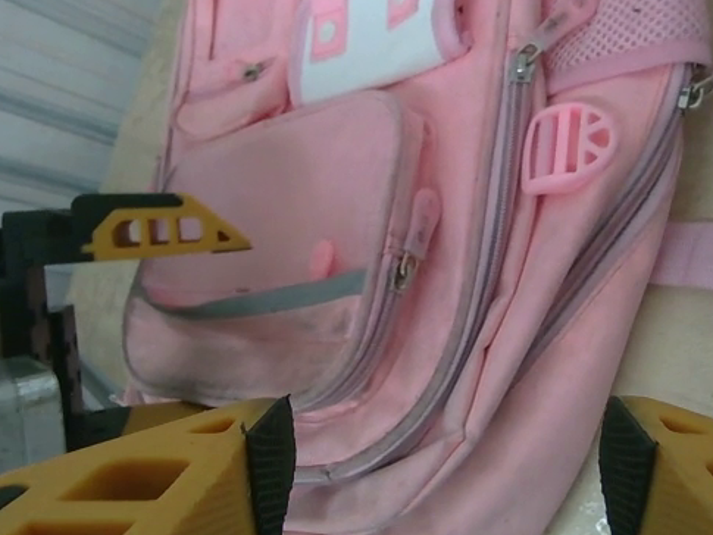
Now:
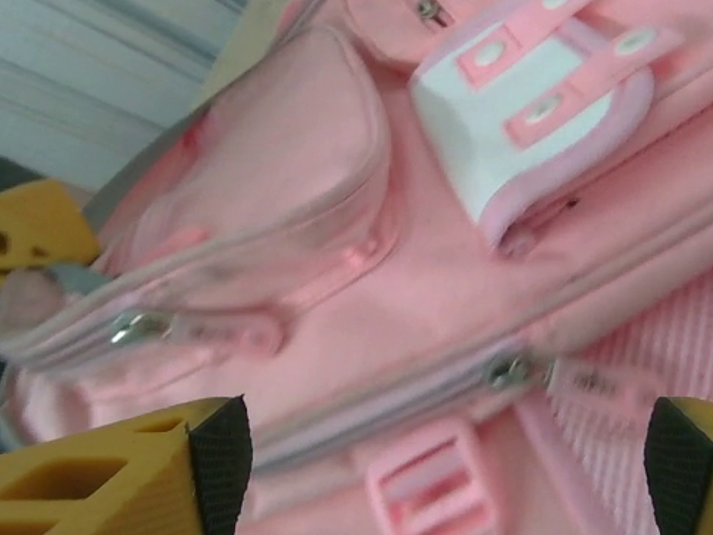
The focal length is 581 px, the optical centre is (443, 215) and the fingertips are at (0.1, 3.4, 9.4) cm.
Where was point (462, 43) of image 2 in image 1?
[302, 50]
